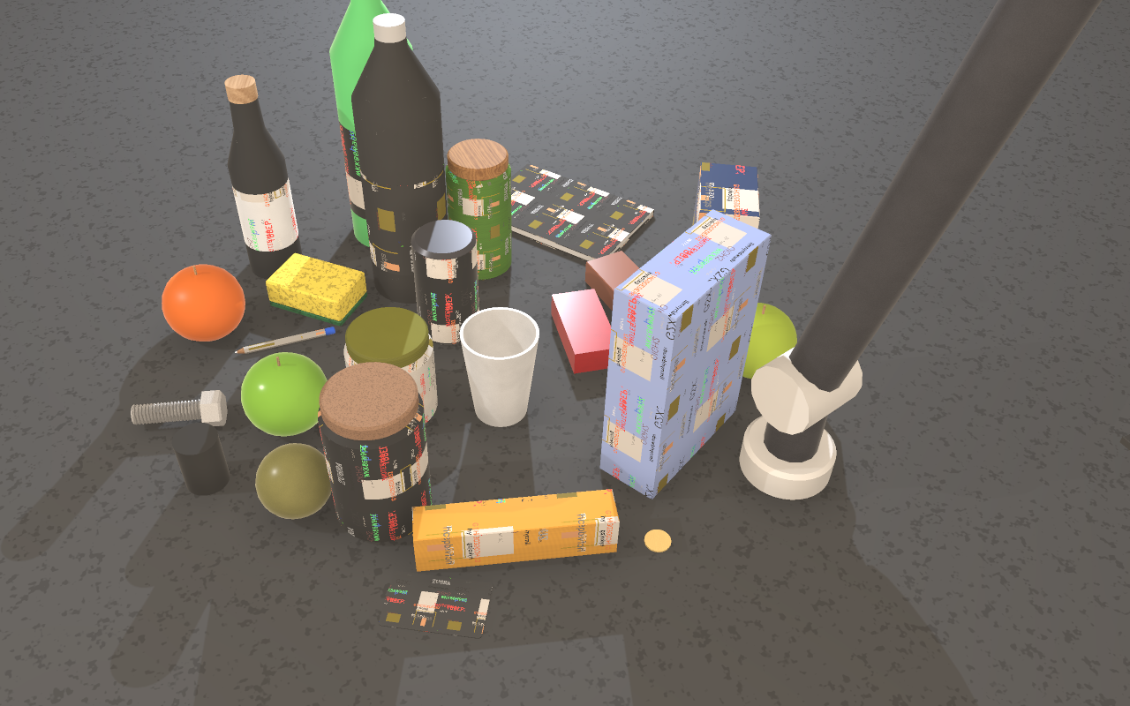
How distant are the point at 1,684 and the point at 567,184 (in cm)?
83.0

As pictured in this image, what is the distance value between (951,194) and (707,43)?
104.8 cm

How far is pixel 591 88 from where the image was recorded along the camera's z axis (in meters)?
1.510

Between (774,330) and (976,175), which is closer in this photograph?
(976,175)

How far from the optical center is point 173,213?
1238mm

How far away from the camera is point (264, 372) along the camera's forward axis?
928mm

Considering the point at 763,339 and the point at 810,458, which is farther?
the point at 763,339

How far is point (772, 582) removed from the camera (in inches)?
33.84

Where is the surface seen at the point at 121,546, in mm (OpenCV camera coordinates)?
(-385, 168, 868)

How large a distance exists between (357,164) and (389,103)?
17.4 centimetres

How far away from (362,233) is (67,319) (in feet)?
1.095

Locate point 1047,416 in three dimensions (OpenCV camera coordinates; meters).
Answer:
(0.492, 0.065, 1.019)

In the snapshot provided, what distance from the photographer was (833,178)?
134.2cm

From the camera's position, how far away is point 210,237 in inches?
47.36

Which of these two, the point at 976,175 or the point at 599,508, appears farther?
the point at 599,508

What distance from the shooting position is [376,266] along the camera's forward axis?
1108 mm

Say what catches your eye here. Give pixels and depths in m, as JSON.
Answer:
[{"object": "jar", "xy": [482, 200], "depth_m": 1.078}, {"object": "book", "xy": [572, 214], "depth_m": 1.244}]

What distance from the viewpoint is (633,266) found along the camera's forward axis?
3.733 ft
